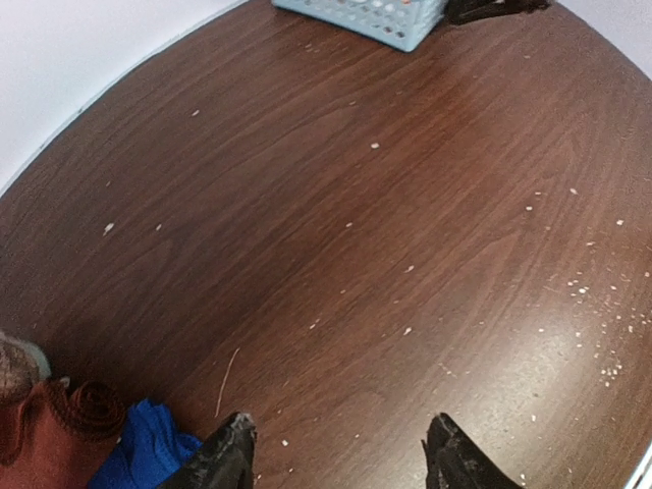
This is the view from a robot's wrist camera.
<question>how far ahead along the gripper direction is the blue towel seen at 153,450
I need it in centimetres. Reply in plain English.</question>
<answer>The axial distance from the jaws to the blue towel seen at 153,450 is 4.5 centimetres.</answer>
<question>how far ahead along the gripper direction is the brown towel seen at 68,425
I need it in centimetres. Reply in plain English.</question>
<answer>The axial distance from the jaws to the brown towel seen at 68,425 is 2.8 centimetres.</answer>
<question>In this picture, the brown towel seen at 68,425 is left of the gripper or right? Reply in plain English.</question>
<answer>Relative to my fingers, the brown towel seen at 68,425 is on my left.</answer>
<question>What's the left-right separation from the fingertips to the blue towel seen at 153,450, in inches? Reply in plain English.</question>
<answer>Taken left-right from the claw, the blue towel seen at 153,450 is located 4.7 inches left.</answer>
